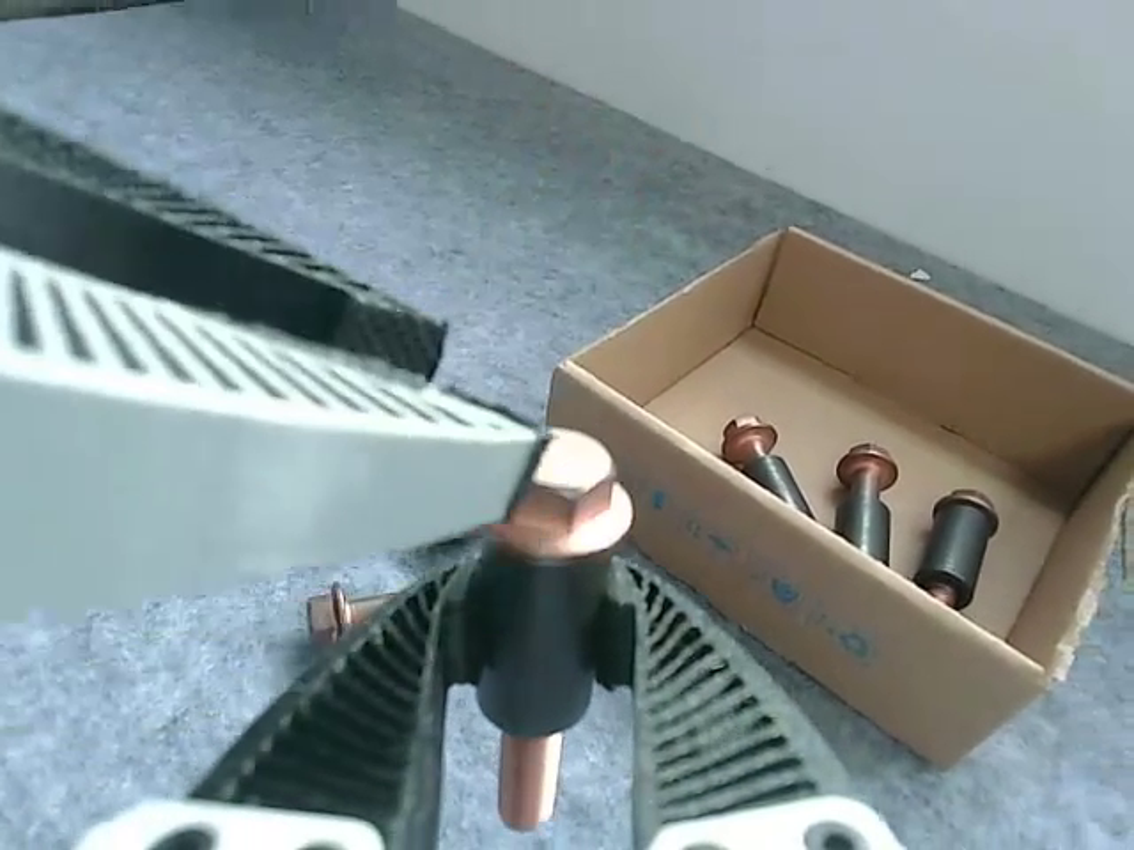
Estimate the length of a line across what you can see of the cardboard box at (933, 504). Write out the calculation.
Physical size ≈ 16.0 cm
Edge pixels: (656, 306), (1090, 616)
Apparent size = √((1090 - 656)² + (616 - 306)²) = 533 px
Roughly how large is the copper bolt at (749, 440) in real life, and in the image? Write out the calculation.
Physical size ≈ 1.6 cm
Edge pixels: (749, 417), (749, 461)
Apparent size = 461 - 417 = 44 px
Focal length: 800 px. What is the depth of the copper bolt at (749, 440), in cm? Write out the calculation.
Distance from the camera = focal length × physical size / apparent size = 800 × 1.6 / 44 = 29.1 cm
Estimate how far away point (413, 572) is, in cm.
24.4
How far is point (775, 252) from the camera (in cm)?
34.1
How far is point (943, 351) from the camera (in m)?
0.318
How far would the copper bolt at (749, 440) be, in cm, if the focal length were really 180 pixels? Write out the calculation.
Distance from the camera = focal length × physical size / apparent size = 180 × 1.6 / 44 = 6.5 cm
